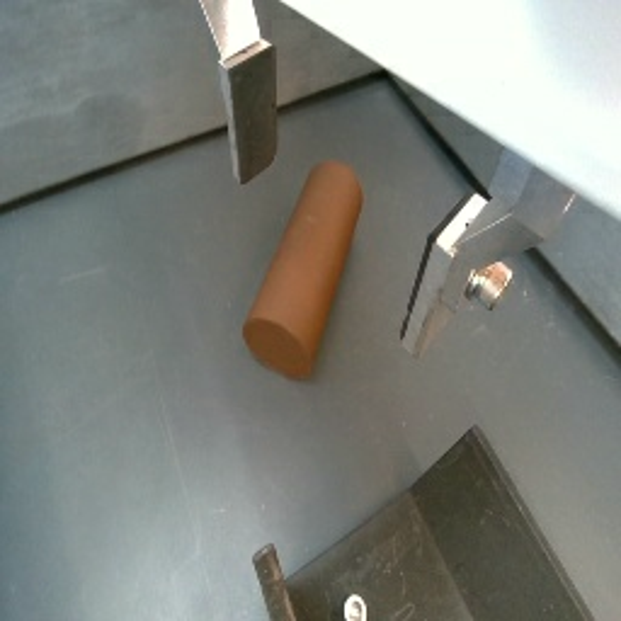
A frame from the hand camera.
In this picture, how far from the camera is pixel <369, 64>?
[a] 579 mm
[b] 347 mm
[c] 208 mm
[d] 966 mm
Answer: b
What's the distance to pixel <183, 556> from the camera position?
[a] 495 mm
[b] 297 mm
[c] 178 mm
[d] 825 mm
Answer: c
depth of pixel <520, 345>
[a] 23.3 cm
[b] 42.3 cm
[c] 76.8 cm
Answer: a
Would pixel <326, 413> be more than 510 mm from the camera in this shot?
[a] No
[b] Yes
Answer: a
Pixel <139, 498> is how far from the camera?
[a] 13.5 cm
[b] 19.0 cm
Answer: b
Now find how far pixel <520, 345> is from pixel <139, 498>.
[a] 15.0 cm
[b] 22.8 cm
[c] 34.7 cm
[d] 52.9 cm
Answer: b
